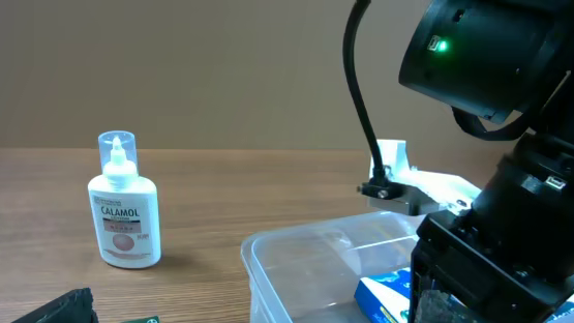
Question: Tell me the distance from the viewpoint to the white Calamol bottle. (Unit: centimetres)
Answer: 30.4 cm

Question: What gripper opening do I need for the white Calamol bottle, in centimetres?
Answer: 6.1 cm

